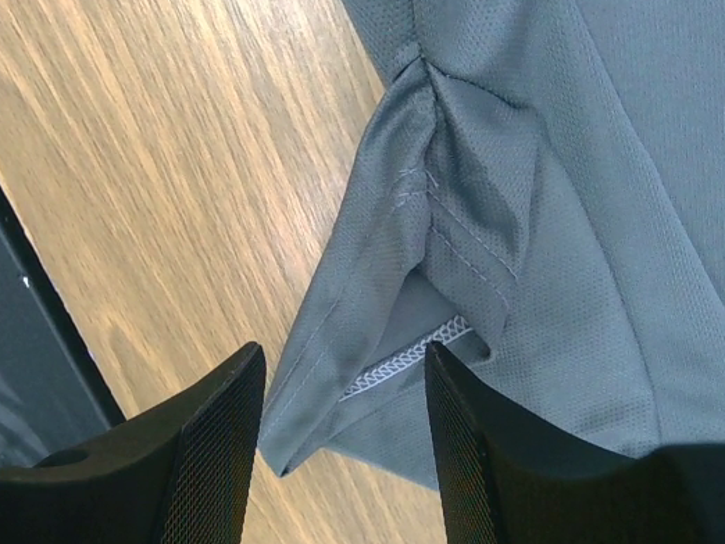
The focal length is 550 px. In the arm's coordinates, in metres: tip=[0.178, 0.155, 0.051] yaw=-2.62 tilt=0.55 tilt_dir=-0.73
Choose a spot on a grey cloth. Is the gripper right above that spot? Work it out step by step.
Grey cloth: at (574, 206)
Going straight down, the gripper lands at: (357, 319)
Gap right in the image ≈ 0.062 m
Gap up in the image ≈ 0.037 m
Image right, in the arm's axes = (cos(yaw), sin(yaw)) = (cos(-2.62), sin(-2.62)) = (-0.867, -0.498)
Image up, in the arm's axes = (-sin(yaw), cos(yaw)) = (0.498, -0.867)
Move = gap right × image right + gap up × image up = 0.062 × (-0.867, -0.498) + 0.037 × (0.498, -0.867) = (-0.035, -0.063) m
Target = tip + move = (0.178, 0.155) + (-0.035, -0.063) = (0.143, 0.092) m
Length of the move = √((-0.035)² + (-0.063)²) = 0.072 m
Lined up (within 0.02 m)? 0.072 ≥ 0.02, so no
